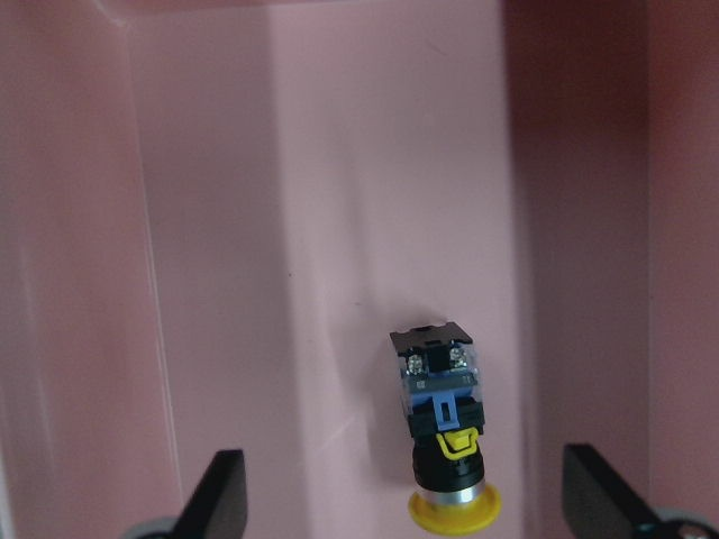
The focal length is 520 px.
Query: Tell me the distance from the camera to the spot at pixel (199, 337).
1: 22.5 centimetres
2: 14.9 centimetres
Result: 1
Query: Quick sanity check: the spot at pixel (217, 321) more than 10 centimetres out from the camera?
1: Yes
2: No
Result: 1
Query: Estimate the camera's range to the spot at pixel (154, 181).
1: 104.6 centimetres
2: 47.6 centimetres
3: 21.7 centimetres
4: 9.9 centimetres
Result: 3
